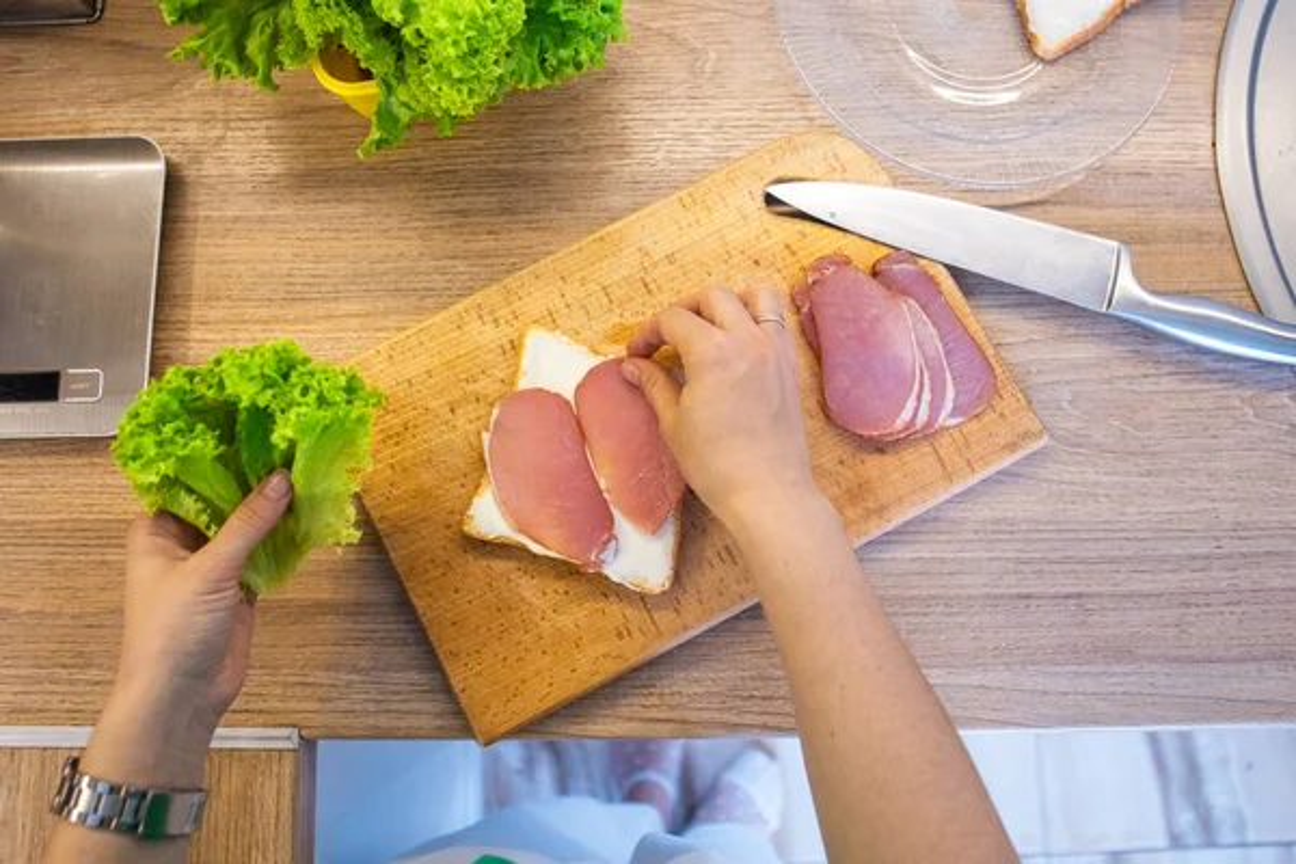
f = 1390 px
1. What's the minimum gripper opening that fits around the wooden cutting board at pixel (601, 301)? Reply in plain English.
The span of the wooden cutting board at pixel (601, 301) from edge to edge is 7.9 inches.
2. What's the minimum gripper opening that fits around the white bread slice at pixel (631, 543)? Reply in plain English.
The span of the white bread slice at pixel (631, 543) from edge to edge is 4.2 inches.
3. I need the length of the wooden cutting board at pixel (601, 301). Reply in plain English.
The real-world length of the wooden cutting board at pixel (601, 301) comes to approximately 12.2 inches.
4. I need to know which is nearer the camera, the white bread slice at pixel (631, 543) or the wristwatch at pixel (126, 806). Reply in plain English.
Comparing the white bread slice at pixel (631, 543) with the wristwatch at pixel (126, 806), the nearer to the camera is the wristwatch.
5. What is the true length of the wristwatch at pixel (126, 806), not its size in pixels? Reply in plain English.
The longest visible dimension of the wristwatch at pixel (126, 806) is 2.4 inches.
